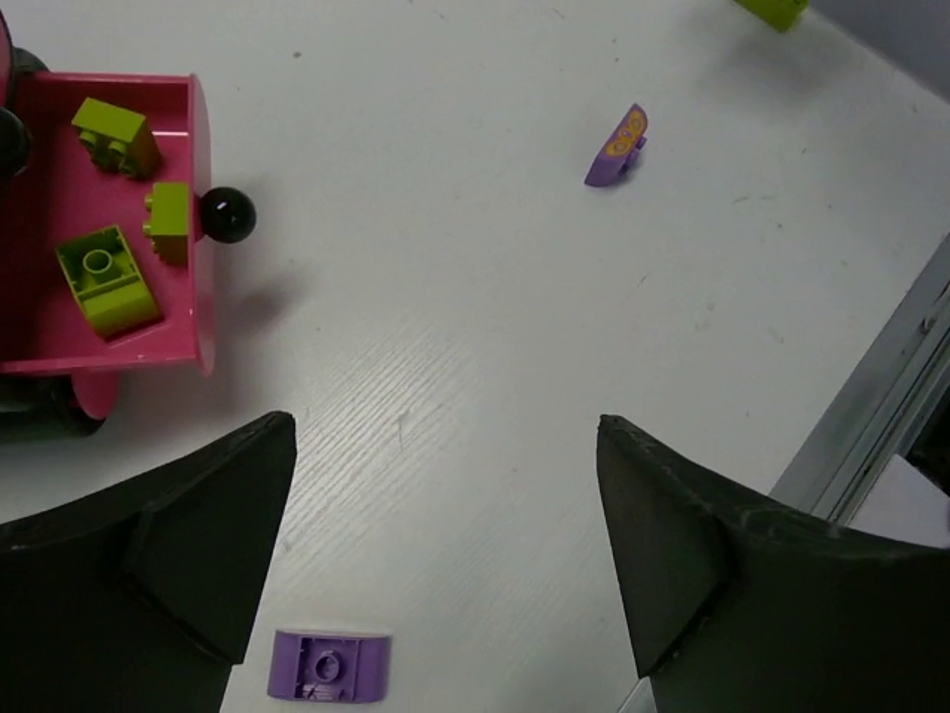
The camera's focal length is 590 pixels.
- If a caption for this image read 'the dark round knob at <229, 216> is on the left, the purple lego at <618, 155> is on the right', would the caption contain an error?
- No
- Put a dot at the midpoint of the purple lego at <618, 155> and the dark round knob: is the dark round knob to the dot's right or left?
- Left
